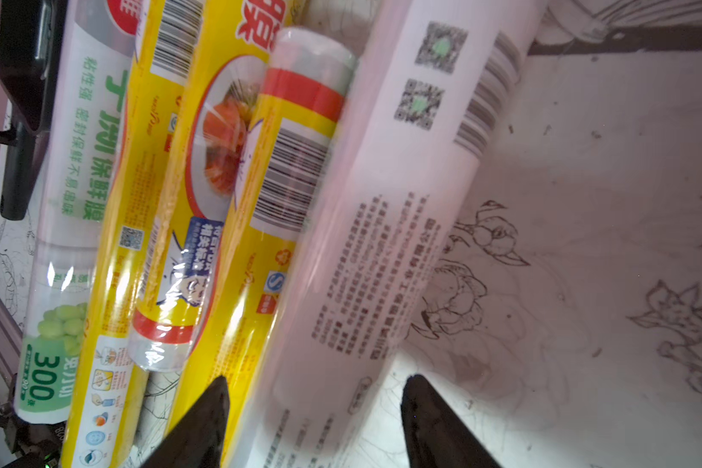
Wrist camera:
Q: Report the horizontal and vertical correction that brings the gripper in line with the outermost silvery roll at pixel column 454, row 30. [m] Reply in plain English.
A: 0.034 m right and 0.097 m up in the tool frame.
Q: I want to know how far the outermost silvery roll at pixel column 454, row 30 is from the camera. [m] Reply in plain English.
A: I'd say 0.073 m.
